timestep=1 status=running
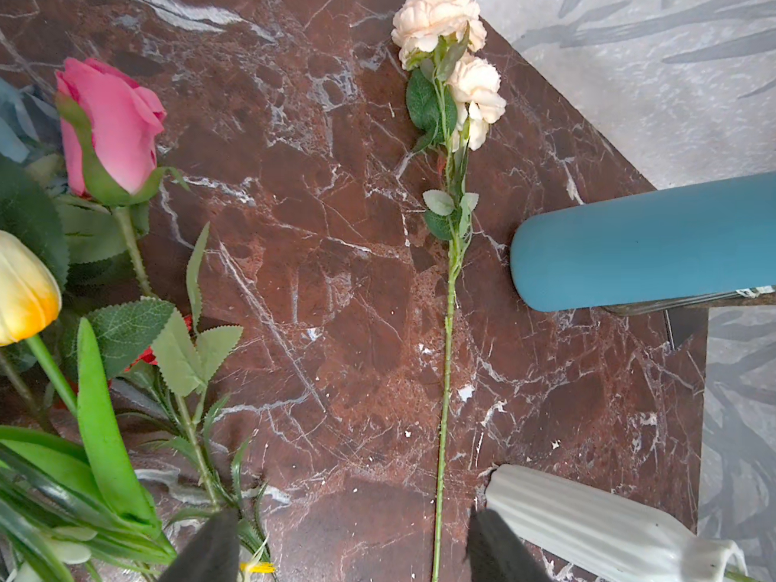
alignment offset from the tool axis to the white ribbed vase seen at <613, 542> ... 0.193 metres to the right, then 0.192 metres down
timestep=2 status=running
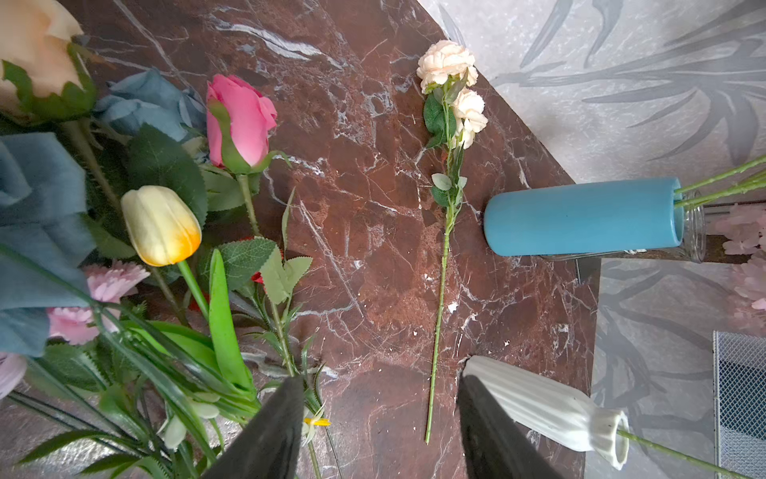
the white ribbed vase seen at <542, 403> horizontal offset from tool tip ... 0.189 metres to the right
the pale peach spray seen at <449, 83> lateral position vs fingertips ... 0.088 metres to the right
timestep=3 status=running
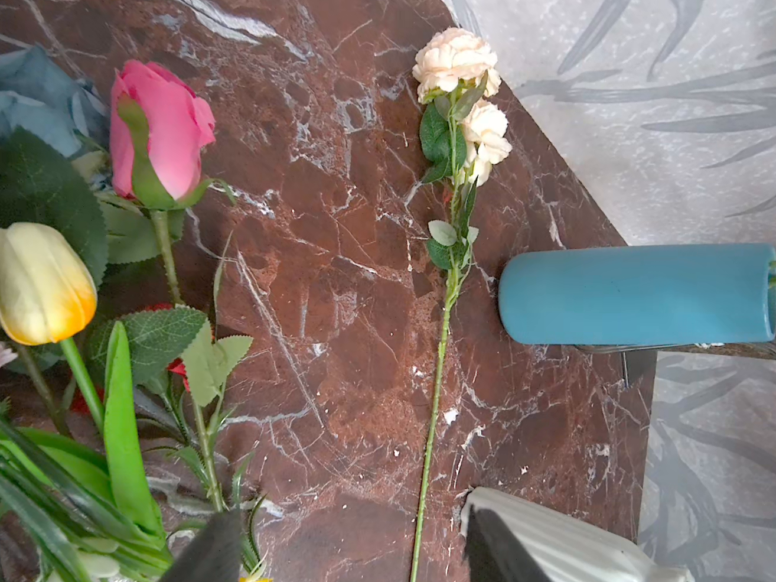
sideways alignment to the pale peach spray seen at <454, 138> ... 0.095 metres to the right
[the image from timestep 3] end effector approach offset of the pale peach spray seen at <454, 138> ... 0.335 metres
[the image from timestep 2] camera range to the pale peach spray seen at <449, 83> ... 0.344 metres
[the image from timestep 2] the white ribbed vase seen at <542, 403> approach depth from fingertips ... 0.135 metres
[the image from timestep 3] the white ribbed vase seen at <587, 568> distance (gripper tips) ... 0.322 metres
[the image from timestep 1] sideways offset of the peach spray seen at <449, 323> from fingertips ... 0.090 metres to the right
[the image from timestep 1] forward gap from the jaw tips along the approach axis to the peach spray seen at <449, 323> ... 0.263 metres
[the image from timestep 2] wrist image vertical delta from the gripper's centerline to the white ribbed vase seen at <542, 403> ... 0.216 metres down
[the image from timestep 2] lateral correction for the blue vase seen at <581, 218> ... right
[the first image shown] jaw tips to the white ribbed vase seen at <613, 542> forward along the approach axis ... 0.126 metres
